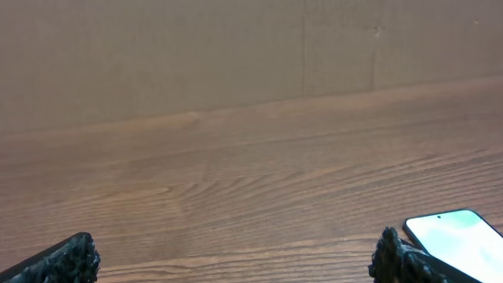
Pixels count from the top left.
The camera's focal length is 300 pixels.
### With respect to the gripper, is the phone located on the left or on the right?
right

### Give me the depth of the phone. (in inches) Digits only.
10.9

